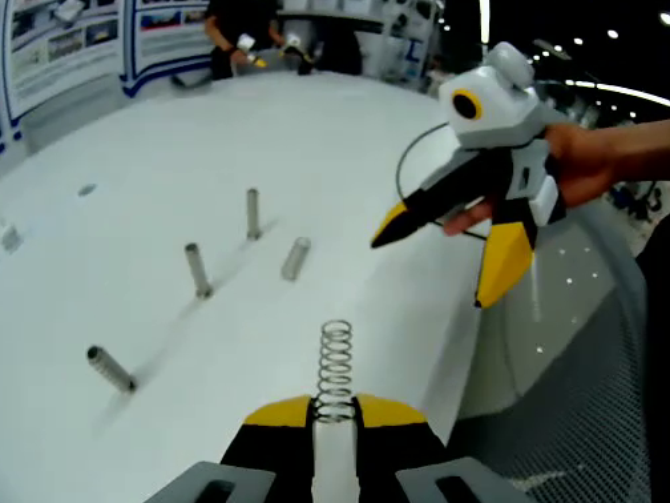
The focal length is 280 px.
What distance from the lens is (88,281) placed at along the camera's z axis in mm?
220

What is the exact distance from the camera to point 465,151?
0.733ft

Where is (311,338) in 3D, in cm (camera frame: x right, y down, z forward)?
(-1.9, 7.2, 22.7)

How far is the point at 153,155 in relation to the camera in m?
0.44

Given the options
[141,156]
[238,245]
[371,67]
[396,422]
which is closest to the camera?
[396,422]

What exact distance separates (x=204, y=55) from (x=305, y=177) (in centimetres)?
246.4

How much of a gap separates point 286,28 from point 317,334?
3281mm

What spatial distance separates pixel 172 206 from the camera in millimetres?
329

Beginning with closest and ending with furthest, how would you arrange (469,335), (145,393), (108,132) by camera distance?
(145,393)
(469,335)
(108,132)

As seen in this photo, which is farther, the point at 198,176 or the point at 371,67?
the point at 371,67

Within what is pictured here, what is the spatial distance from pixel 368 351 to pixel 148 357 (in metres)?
0.19

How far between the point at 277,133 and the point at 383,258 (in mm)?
396

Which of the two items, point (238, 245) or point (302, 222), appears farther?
point (302, 222)

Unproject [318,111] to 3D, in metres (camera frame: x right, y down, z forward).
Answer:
(-0.045, -0.398, 0.732)

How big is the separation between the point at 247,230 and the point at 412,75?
11.885 ft

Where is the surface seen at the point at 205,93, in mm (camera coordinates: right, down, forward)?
(-466, -583, 839)

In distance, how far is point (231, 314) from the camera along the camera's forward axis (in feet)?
0.76

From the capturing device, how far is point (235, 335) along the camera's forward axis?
0.711 ft

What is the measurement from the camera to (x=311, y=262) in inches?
11.46

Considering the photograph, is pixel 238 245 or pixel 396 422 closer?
pixel 396 422

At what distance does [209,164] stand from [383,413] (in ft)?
1.49

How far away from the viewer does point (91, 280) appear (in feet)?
0.73

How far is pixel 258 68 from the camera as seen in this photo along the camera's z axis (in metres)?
1.26
